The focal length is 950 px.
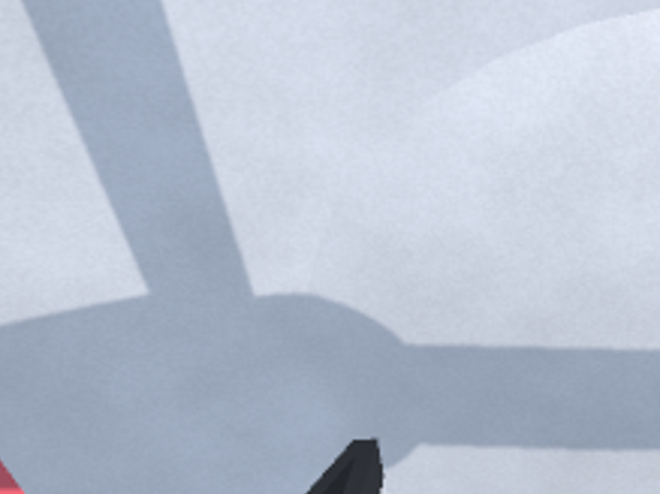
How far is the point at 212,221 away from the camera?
0.500 feet

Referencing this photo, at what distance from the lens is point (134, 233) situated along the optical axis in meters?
0.154

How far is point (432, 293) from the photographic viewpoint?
0.157 meters

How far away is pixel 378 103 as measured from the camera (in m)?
0.135

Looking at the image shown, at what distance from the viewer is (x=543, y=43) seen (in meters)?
0.123

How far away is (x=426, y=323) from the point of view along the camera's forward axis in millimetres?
162

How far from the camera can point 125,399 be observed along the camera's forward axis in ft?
0.584

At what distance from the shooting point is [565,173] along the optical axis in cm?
13.5

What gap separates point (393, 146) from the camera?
14.0 centimetres
